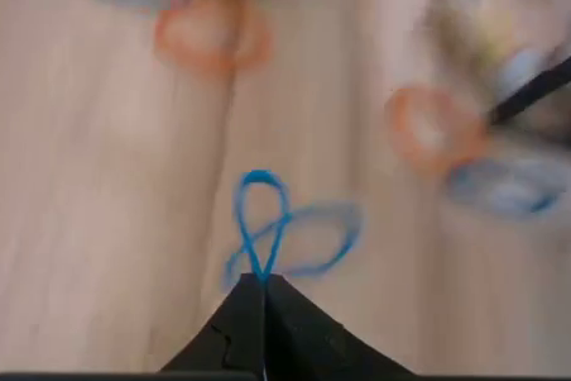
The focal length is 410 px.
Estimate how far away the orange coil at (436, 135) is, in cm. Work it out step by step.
Real size: about 6.3 cm
Edge pixels: (390, 98), (469, 161)
Apparent size = sqrt((469 - 390)^2 + (161 - 98)^2) = 101 px
Depth = focal length * real size / apparent size = 410 * 6.3 / 101 = 25.6 cm
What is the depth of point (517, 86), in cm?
26.4
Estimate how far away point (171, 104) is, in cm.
21.2
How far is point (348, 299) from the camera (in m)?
0.201
